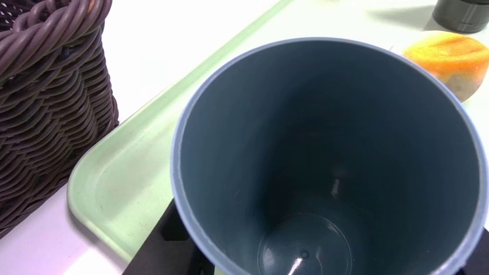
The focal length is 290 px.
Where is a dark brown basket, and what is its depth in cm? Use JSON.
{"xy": [41, 112], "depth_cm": 13.7}
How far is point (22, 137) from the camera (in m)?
0.137
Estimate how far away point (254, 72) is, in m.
0.102
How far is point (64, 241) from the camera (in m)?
0.166
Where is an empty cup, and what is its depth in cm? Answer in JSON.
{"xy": [328, 157], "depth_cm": 14.8}
